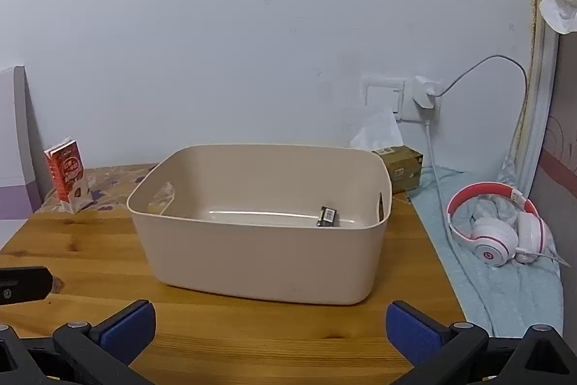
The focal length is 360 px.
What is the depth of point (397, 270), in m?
0.453
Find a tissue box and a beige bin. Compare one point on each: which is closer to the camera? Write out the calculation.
Tissue box: at (403, 162), depth ≈ 59.2 cm
Beige bin: at (237, 230), depth ≈ 34.3 cm
Compare the depths: 34.3 < 59.2
Answer: beige bin
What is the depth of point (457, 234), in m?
0.573
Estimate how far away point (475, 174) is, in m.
0.755
